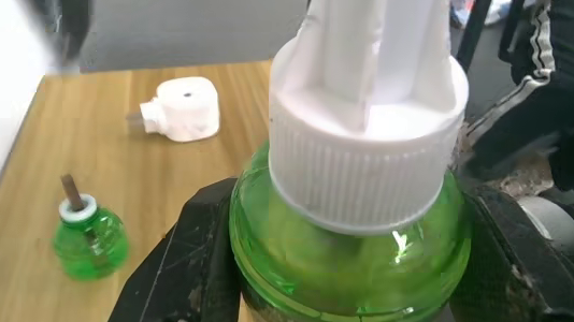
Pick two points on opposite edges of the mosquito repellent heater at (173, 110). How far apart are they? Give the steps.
Real span ≈ 5.9 cm
Edge pixels: (170, 79), (176, 141)
Span in the image = √((176 − 170)² + (141 − 79)²) = 62 px
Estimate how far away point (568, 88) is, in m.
0.955
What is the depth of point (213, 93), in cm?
38.5
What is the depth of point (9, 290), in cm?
26.3
